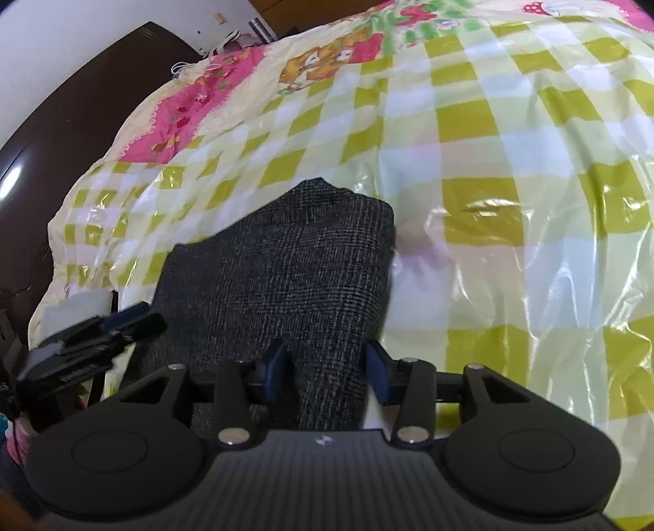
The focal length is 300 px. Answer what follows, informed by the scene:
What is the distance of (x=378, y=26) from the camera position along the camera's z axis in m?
0.496

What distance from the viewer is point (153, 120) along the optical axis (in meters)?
0.749

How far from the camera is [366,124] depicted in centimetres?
29.5

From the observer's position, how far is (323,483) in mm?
42

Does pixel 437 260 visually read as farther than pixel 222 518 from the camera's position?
Yes

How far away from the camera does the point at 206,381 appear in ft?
0.285

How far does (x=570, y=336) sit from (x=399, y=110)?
0.266m

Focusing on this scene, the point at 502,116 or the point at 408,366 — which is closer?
the point at 408,366

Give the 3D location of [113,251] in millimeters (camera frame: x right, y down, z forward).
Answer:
(-430, -50, 514)

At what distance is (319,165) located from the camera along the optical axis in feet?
0.981

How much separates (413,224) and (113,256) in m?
0.579

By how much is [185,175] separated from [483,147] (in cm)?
52.6

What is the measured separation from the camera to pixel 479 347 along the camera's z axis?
0.147 metres

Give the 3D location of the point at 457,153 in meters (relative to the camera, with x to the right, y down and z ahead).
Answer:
(0.107, -0.098, 0.213)

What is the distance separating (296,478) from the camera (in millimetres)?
44

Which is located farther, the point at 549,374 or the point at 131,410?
the point at 549,374

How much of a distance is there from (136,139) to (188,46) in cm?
78.5
